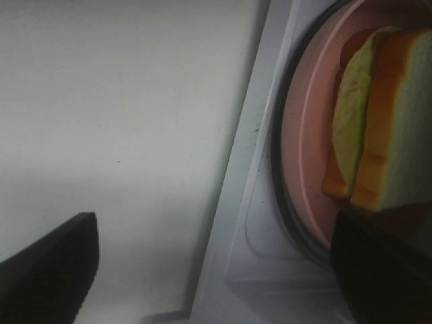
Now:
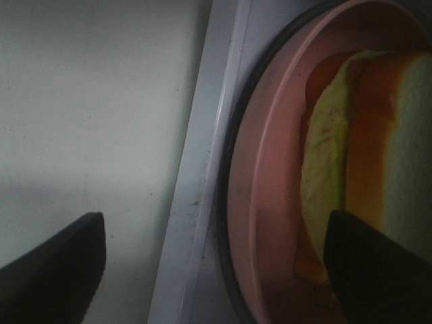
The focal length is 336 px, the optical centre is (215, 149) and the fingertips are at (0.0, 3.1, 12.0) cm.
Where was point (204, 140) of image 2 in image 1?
[264, 86]
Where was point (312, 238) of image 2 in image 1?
[338, 160]
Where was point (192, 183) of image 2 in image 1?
[253, 117]
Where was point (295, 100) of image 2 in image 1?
[333, 62]
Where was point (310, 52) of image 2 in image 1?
[346, 27]
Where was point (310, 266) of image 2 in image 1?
[334, 184]
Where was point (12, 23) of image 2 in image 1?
out of view
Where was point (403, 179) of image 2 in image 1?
[408, 118]
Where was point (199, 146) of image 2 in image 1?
[260, 92]
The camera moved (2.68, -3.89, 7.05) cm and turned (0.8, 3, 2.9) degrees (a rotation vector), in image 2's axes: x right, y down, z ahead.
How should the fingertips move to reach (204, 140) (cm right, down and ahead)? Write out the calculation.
Match in image 1: (264, 86)
Lens distortion: small
Corrected for the turn = (264, 86) rotated by (-0.8, -3, -2.9) degrees = (243, 89)
Disparity in y = 89 - 140 = -51 px
Pixels from centre = 89 - 149 = -60 px
Depth = (focal length * move down - pixels from centre * move ahead) / disparity = (336 * (-3.89) - (-60) * 7.05) / (-51) = (-1307.04 - (-423)) / (-51) = -884.04 / (-51) = 17.3 cm
Right of the camera = (x - centre x) * depth / focal length = (204 - 215) * 17.3 / 336 = -0.6 cm
Down from the camera = (y - centre y) * depth / focal length = (140 - 149) * 17.3 / 336 = -0.5 cm
Offset = (right, down, depth) - fingertips = (-0.6, -0.5, 17.3) - (0.0, 3.1, 12.0) = (-0.6, -3.6, 5.3) cm
If I closed now, would that point be between the fingertips? no
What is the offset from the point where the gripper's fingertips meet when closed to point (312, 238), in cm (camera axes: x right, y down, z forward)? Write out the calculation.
Match in image 1: (338, 160)
Lens distortion: small
Corrected for the turn = (338, 160) rotated by (-0.8, -3, -2.9) degrees = (319, 159)
Disparity in y = 159 - 238 = -79 px
Pixels from centre = 159 - 149 = 10 px
Depth = (focal length * move down - pixels from centre * move ahead) / disparity = (336 * (-3.89) - 10 * 7.05) / (-79) = (-1307.04 - 70.5) / (-79) = -1377.54 / (-79) = 17.4 cm
Right of the camera = (x - centre x) * depth / focal length = (312 - 215) * 17.4 / 336 = 5.0 cm
Down from the camera = (y - centre y) * depth / focal length = (238 - 149) * 17.4 / 336 = 4.6 cm
Offset = (right, down, depth) - fingertips = (5.0, 4.6, 17.4) - (0.0, 3.1, 12.0) = (5.0, 1.5, 5.4) cm
If I closed now, would that point be between the fingertips? no
